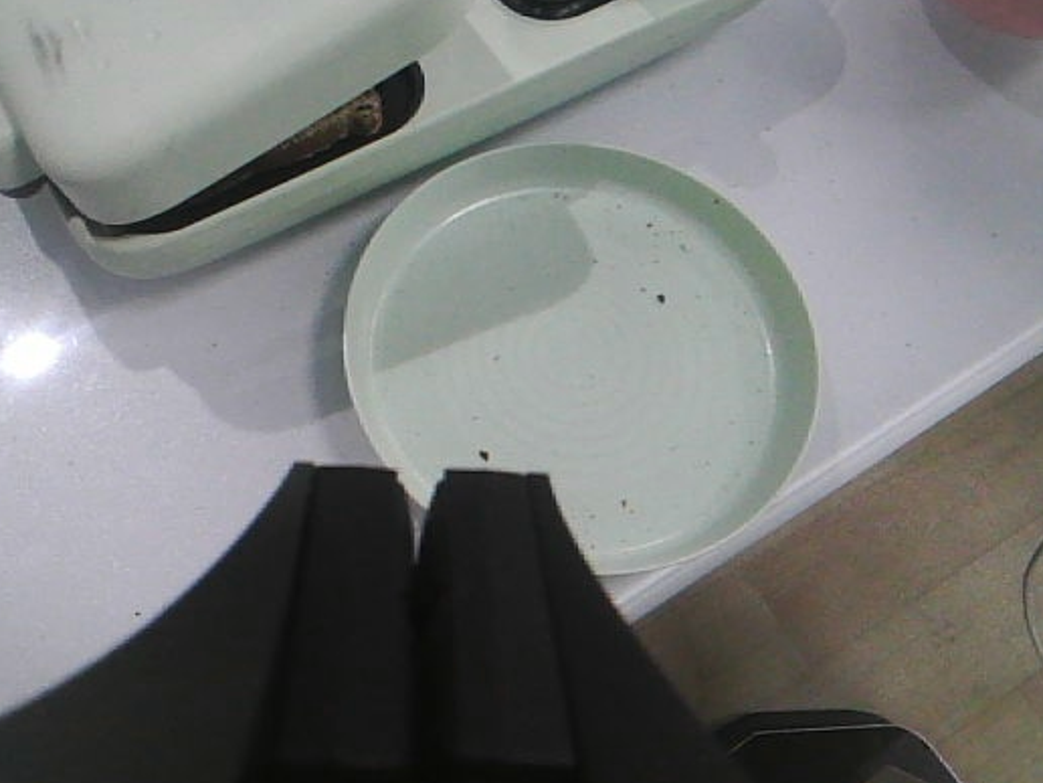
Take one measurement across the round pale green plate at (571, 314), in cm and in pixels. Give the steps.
Real size ~ 18.5 cm
Edges: (360, 263), (807, 436)
Size in pixels = sqrt((807 - 360)**2 + (436 - 263)**2) = 479 px
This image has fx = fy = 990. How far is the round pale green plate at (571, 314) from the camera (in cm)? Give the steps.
Distance from the camera = focal length * real size / size in pixels = 990 * 18.5 / 479 = 38.2 cm
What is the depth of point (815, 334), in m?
0.391
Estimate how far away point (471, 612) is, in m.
0.086
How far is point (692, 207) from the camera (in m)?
0.425
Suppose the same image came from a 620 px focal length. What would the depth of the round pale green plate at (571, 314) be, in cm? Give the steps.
Distance from the camera = focal length * real size / size in pixels = 620 * 18.5 / 479 = 23.9 cm
